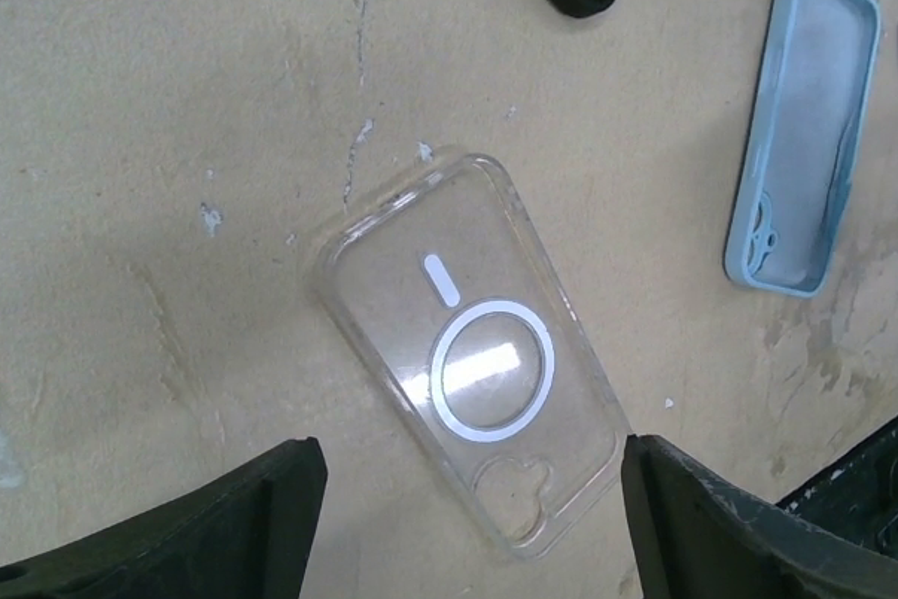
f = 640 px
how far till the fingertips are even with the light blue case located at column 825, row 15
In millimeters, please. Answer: Close to 244 mm.
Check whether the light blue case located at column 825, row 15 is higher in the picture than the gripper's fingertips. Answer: Yes.
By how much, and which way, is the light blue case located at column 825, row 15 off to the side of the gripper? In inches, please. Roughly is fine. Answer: It comes to 6 in to the right.
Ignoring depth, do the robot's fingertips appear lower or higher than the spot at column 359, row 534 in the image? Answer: In the image, the robot's fingertips appear higher than the spot at column 359, row 534.
